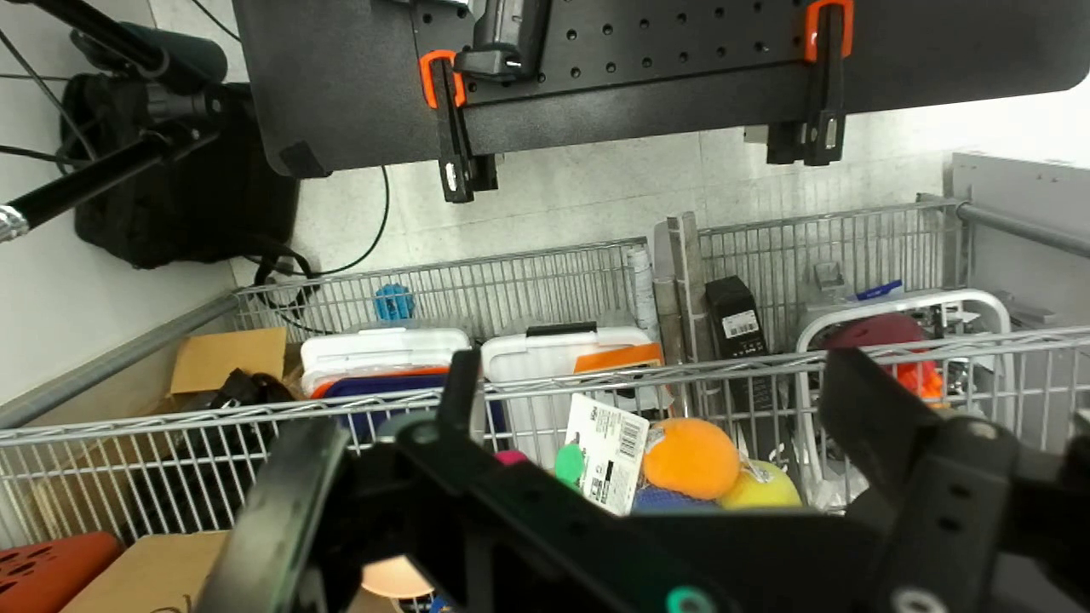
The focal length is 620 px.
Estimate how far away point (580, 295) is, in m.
1.251
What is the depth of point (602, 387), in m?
0.575
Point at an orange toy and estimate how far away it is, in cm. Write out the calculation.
Pixel: (691, 458)
Edges: (647, 448), (739, 467)
Apparent size = sqrt((739 - 647)^2 + (467 - 448)^2) = 94 px
Real size ≈ 7.8 cm
Depth = focal length * real size / apparent size = 620 * 7.8 / 94 = 51.4 cm
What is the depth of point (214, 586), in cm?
7.9
